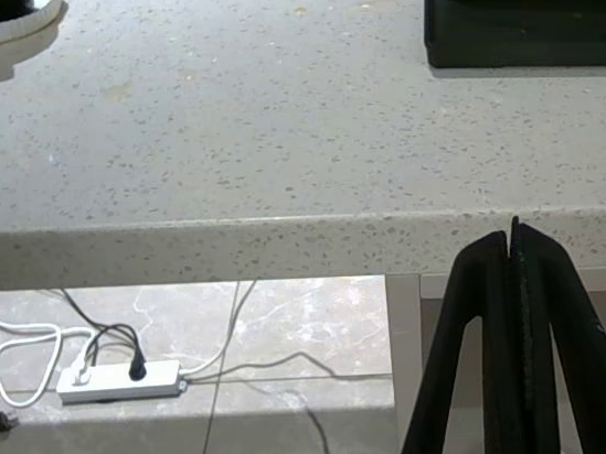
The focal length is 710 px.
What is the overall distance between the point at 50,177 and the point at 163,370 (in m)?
1.011

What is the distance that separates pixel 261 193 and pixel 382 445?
35.45 inches

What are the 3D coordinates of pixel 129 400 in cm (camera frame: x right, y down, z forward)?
(-29.8, 31.0, 132.8)

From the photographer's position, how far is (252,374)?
1.326 metres

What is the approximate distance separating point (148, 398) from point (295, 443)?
0.292 m

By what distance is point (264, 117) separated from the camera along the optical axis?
424mm

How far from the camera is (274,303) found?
144.3cm

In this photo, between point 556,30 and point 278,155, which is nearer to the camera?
point 278,155

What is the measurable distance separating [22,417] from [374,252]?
1.160m

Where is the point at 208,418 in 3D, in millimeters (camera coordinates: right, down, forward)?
(-158, 332, 1267)

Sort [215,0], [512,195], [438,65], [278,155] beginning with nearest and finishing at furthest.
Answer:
[512,195], [278,155], [438,65], [215,0]

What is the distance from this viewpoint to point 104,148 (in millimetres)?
418

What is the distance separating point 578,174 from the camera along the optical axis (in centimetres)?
34.5

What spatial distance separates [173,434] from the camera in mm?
1256

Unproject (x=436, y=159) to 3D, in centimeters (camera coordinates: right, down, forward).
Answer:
(7.0, -3.6, 37.0)

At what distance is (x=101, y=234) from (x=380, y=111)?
0.163 meters

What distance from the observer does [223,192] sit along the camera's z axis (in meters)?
0.372

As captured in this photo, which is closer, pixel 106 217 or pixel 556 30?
pixel 106 217

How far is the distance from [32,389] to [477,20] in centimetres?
115.8

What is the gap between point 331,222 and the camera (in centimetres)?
34.3

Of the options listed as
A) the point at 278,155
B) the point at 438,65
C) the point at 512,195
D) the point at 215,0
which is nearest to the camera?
the point at 512,195

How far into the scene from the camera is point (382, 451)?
1157mm

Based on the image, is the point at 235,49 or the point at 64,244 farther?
the point at 235,49
